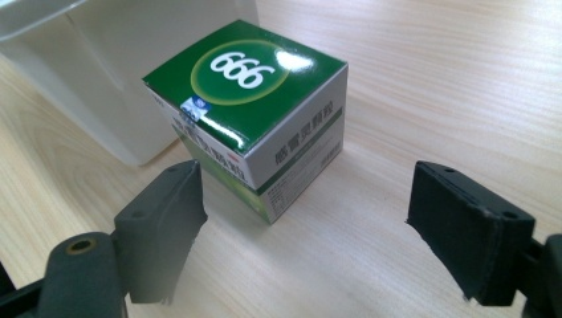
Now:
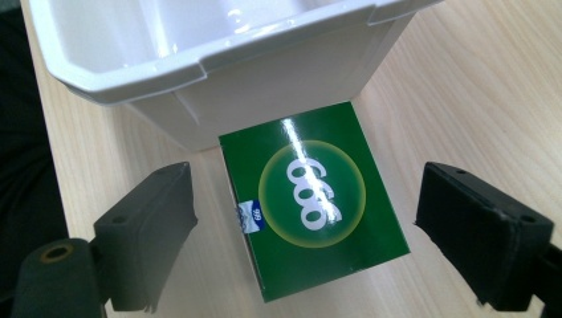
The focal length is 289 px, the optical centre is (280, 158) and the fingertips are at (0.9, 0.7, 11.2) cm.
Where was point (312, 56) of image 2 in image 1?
out of view
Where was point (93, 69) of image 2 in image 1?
out of view
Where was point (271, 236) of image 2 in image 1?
[220, 108]
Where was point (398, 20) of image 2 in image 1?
out of view
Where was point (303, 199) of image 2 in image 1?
[234, 75]
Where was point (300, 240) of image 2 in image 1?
[246, 98]
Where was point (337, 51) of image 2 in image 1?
out of view
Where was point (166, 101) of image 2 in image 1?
[69, 40]
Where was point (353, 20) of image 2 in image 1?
out of view
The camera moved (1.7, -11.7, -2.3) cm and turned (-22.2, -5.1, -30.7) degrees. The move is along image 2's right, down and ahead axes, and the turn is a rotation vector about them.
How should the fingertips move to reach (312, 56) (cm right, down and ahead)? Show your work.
Same point in image 1: out of view, so can't triangulate
Depth ≈ 14.5 cm
Right of the camera = (x - centre x) · depth / focal length = (312 - 280) · 14.5 / 289 = 1.6 cm
Down from the camera = (y - centre y) · depth / focal length = (56 - 158) · 14.5 / 289 = -5.1 cm
From the fingertips = (right, down, depth) - fingertips = (1.6, -5.1, 14.5) - (0.9, 0.7, 11.2) = (0.7, -5.8, 3.3) cm
Between the fingers? no
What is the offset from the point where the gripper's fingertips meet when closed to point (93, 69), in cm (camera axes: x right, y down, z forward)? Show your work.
Same point in image 1: out of view, so can't triangulate
Depth ≈ 12.4 cm
Right of the camera = (x - centre x) · depth / focal length = (93 - 280) · 12.4 / 289 = -8.0 cm
Down from the camera = (y - centre y) · depth / focal length = (69 - 158) · 12.4 / 289 = -3.8 cm
From the fingertips = (right, down, depth) - fingertips = (-8.0, -3.8, 12.4) - (0.9, 0.7, 11.2) = (-8.9, -4.5, 1.2) cm
Between the fingers? no
